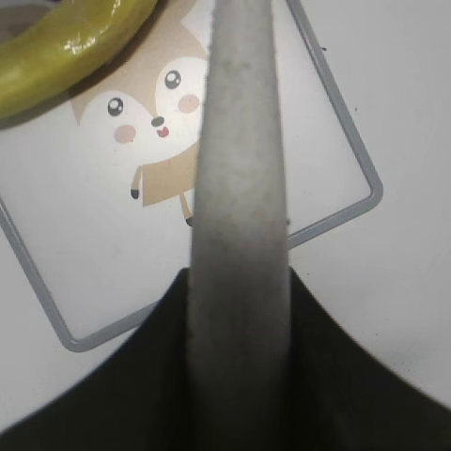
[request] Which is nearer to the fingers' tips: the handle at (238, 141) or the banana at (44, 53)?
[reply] The handle
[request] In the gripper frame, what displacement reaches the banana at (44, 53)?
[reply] 10.0 cm to the left, 4.6 cm up, 16.3 cm forward
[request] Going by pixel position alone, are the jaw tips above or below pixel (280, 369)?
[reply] Above
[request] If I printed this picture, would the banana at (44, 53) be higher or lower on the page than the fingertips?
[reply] Higher
